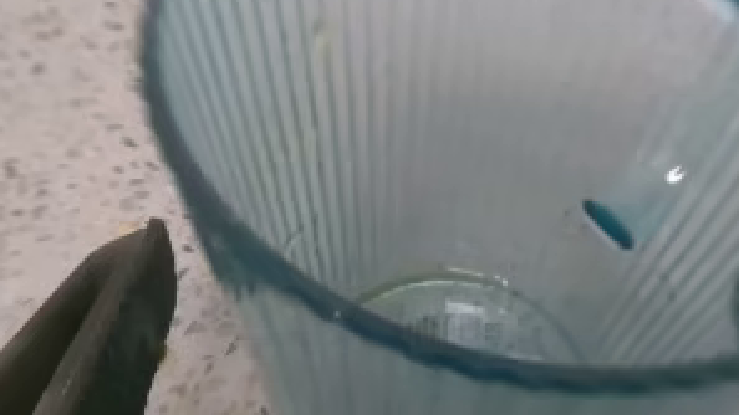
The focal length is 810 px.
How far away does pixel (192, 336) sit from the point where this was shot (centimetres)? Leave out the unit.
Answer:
18.0
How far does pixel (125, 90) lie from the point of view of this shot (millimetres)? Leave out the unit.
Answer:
224
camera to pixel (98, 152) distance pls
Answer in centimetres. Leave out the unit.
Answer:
21.1
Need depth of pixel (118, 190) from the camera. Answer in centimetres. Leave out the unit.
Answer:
20.5
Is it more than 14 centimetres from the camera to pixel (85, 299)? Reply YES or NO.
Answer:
NO
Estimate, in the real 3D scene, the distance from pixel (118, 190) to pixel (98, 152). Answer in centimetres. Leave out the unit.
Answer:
1.4
